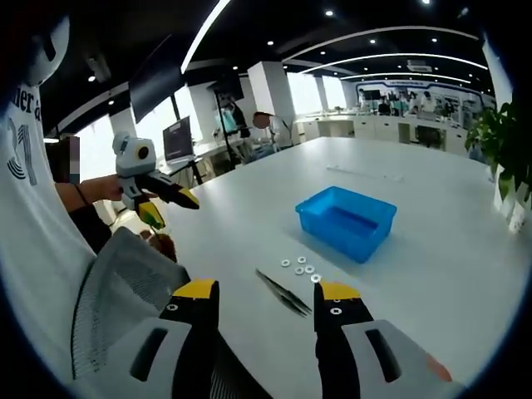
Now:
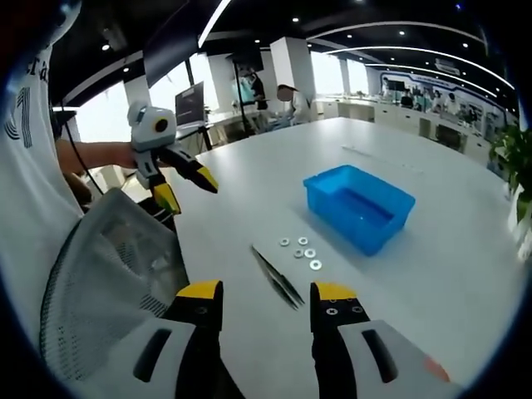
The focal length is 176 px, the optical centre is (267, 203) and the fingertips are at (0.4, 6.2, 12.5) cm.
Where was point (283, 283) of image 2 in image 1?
[290, 297]
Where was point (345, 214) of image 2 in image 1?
[335, 231]
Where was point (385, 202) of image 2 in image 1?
[369, 214]
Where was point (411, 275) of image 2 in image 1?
[402, 273]
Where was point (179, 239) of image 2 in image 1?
[187, 271]
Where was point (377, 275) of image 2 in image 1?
[372, 280]
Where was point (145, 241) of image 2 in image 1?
[157, 277]
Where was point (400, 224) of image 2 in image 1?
[385, 231]
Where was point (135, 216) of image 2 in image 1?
[144, 253]
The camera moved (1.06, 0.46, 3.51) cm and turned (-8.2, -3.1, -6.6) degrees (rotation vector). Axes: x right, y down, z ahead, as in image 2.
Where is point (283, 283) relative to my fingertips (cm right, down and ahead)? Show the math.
Match in image 1: (290, 297)
Lens distortion: too large to triangulate
Depth: about 20.2 cm
Right of the camera: about 1.9 cm
Down from the camera: about 9.9 cm
From the fingertips = (right, down, depth) - fingertips = (1.9, 9.9, 20.2) - (0.4, 6.2, 12.5) = (1.5, 3.7, 7.7) cm
Is that point where the fingertips would close? no
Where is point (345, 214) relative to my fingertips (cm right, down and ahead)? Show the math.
Match in image 1: (335, 231)
Lens distortion: small
Without the rotation = (335, 231) rotated by (8.2, 3.1, 6.6) degrees = (343, 214)
Parallax in x = 343 - 345 = -2 px, too small to triangulate
Depth: about 22.9 cm
Right of the camera: about 10.8 cm
Down from the camera: about 1.6 cm
From the fingertips = (right, down, depth) - fingertips = (10.8, 1.6, 22.9) - (0.4, 6.2, 12.5) = (10.4, -4.6, 10.4) cm
Is that point where the fingertips would close? no
